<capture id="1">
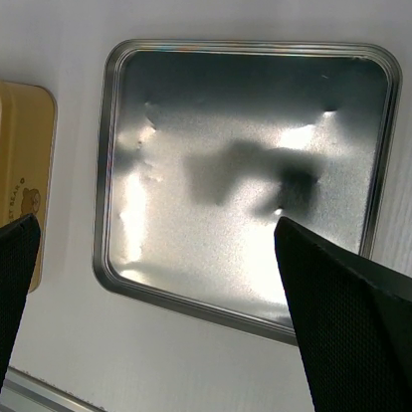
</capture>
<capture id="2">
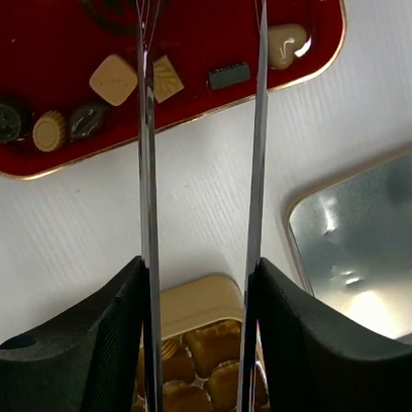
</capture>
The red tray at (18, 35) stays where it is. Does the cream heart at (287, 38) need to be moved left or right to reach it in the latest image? Left
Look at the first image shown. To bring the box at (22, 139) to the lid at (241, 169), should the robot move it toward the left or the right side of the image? Right
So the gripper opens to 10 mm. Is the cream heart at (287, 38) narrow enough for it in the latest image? No
